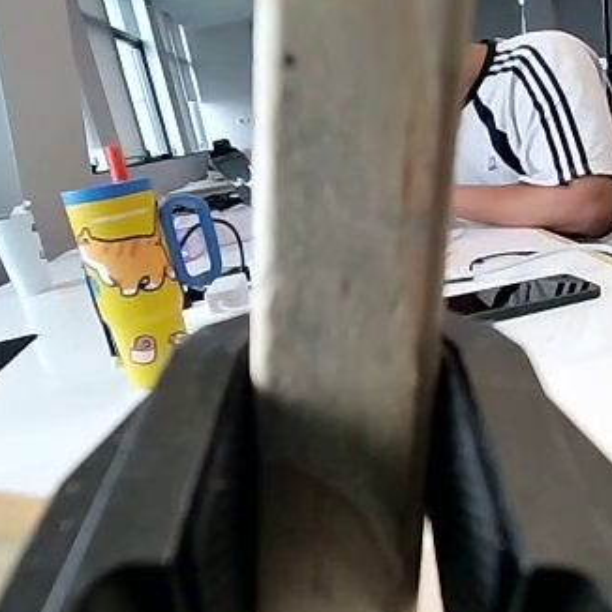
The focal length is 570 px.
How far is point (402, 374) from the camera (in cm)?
6.8
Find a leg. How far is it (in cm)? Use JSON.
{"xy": [350, 203], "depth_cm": 6.5}
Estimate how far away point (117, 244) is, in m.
0.550
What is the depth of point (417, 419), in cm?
6.9
